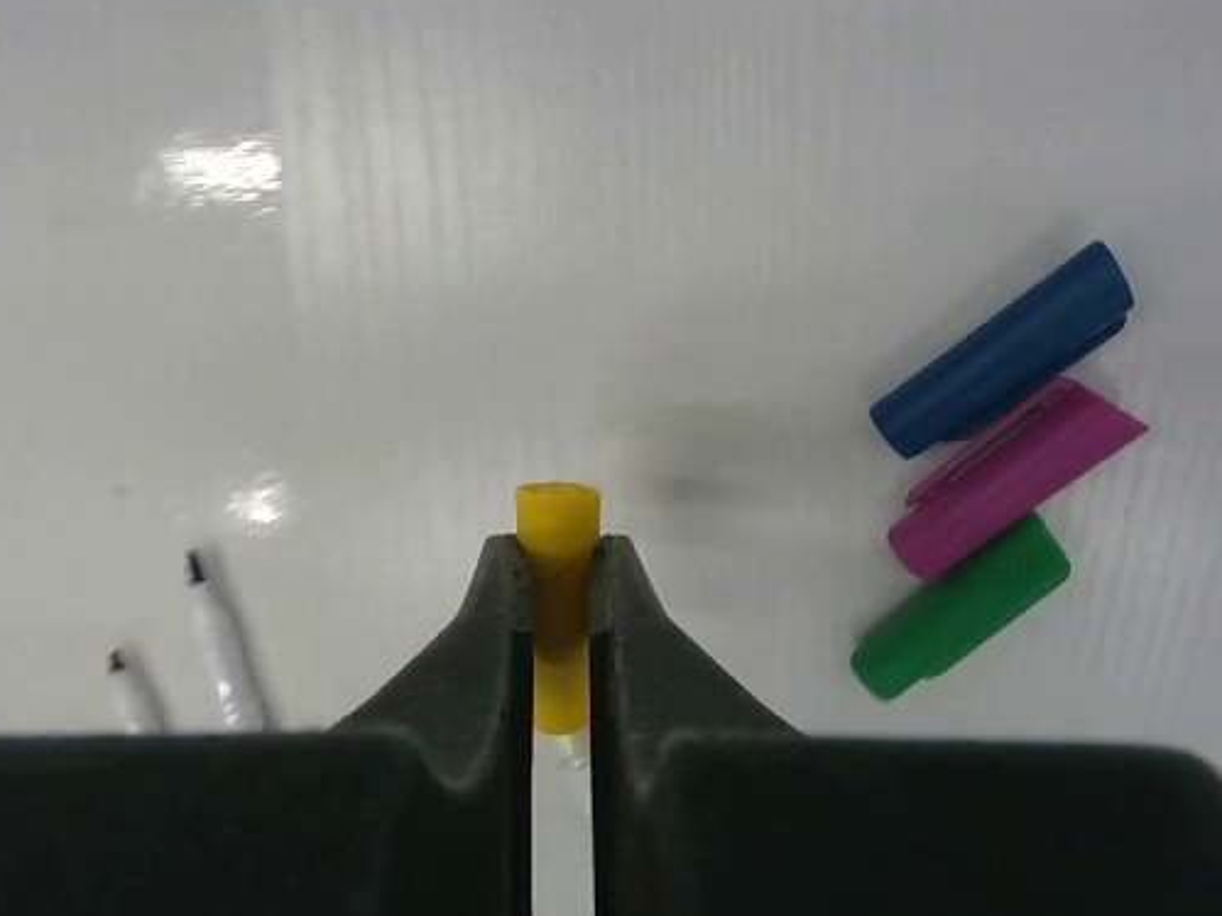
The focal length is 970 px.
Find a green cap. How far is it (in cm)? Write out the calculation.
Pixel: (961, 611)
Edges: (863, 682), (1055, 538)
Span in pixels = √((1055 - 863)² + (682 - 538)²) = 240 px
True span ≈ 4.0 cm
Depth = focal length · true span / span in pixels = 970 · 4.0 / 240 = 16.2 cm
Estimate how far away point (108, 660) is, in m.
0.218
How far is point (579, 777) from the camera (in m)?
0.199
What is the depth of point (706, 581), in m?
0.178
